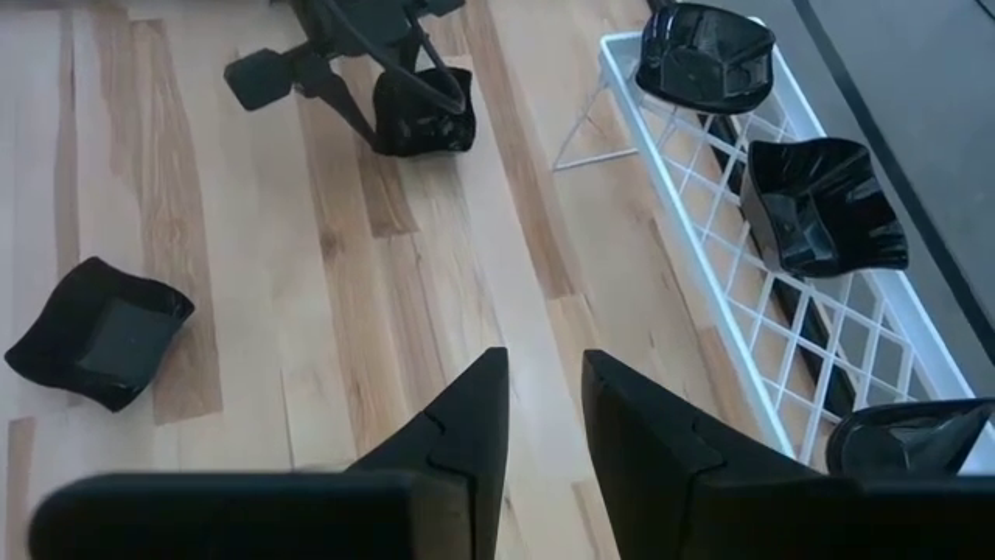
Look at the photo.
* **the glossy black teardrop-shaped mini plate located at (90, 347) offset from gripper (L/R) (mm):** 285 left
* **the black dish located at (706, 69) offset from gripper (L/R) (mm):** 124 right
* **fingertips to the glossy black teardrop-shaped mini plate located at (90, 347) along approach axis (mm):** 205
